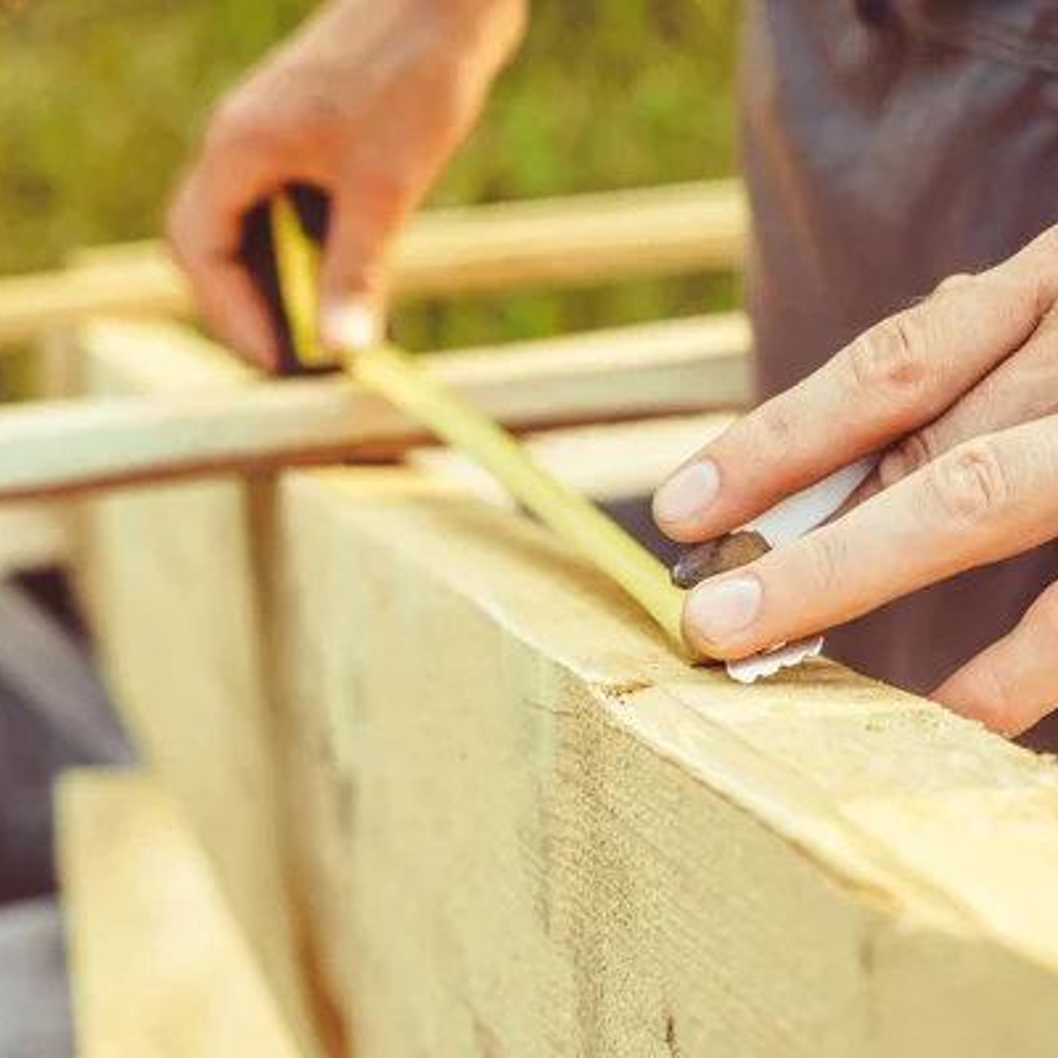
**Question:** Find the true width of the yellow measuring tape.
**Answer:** 0.02 m

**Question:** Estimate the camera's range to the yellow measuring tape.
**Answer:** 1.41 m

